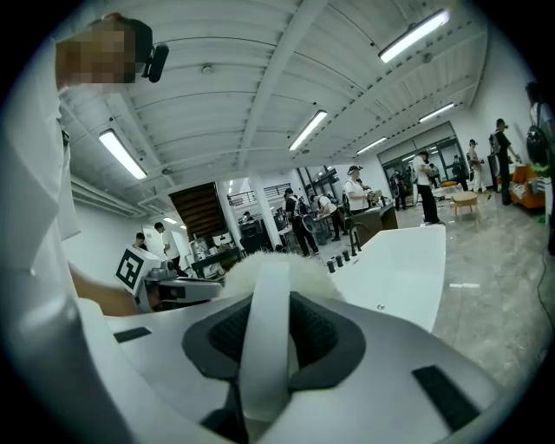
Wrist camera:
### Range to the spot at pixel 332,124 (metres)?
around 2.52 m

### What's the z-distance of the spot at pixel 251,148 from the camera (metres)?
around 2.37 m

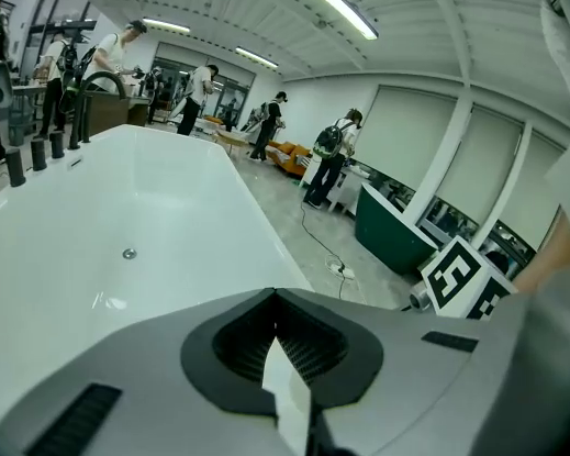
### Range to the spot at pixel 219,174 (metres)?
around 0.82 m

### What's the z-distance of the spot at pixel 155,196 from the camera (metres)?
around 0.95 m

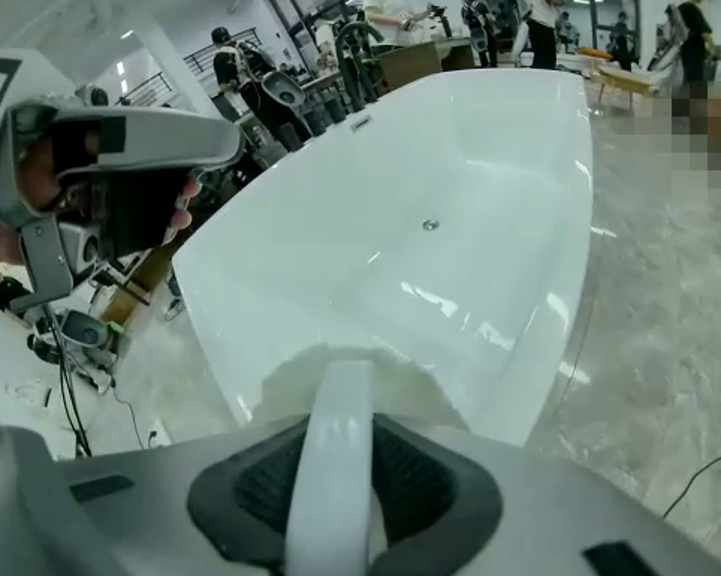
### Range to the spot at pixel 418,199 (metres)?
around 0.98 m

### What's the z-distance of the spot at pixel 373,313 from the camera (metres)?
around 0.72 m

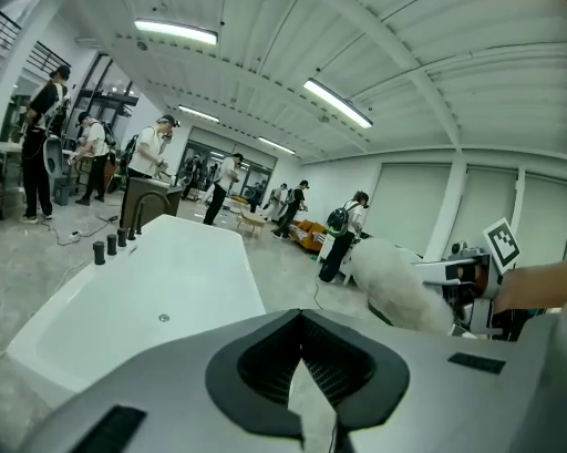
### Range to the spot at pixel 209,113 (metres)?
around 4.25 m

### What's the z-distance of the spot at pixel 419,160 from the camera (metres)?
around 2.45 m

